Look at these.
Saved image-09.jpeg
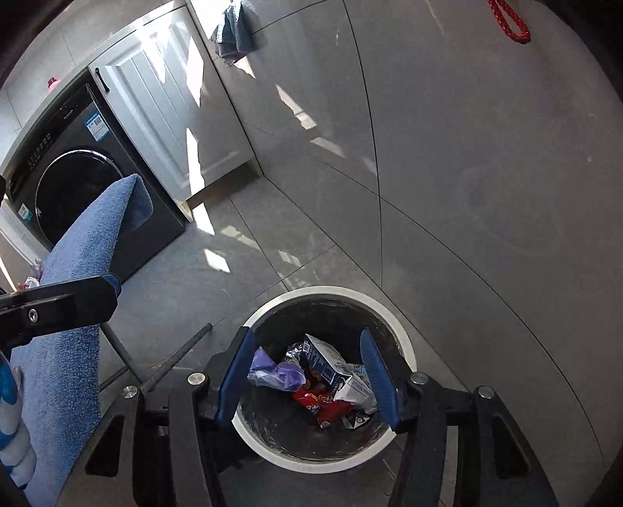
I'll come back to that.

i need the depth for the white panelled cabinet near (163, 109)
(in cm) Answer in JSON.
{"result_cm": 60.9}
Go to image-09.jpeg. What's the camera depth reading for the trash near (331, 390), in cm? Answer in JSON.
{"result_cm": 36.3}
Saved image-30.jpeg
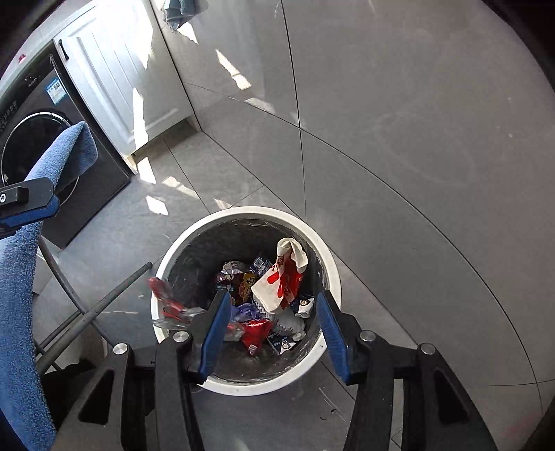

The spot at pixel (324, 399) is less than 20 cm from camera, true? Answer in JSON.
{"result": false}
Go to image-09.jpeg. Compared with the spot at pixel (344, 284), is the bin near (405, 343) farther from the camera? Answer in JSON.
{"result": false}
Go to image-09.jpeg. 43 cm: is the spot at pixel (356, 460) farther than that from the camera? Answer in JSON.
{"result": false}
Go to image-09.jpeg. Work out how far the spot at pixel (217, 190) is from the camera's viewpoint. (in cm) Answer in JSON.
{"result_cm": 110.2}
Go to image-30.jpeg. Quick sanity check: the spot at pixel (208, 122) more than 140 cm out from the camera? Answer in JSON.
{"result": false}
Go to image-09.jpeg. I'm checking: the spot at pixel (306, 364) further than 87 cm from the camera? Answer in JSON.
{"result": false}
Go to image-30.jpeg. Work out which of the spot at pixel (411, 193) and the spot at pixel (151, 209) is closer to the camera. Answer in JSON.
{"result": "spot at pixel (411, 193)"}
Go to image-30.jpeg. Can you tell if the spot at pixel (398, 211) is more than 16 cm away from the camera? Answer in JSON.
{"result": true}
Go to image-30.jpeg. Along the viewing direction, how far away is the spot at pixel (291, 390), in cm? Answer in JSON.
{"result_cm": 39.3}
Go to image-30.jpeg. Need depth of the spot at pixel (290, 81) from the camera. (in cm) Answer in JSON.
{"result_cm": 25.4}
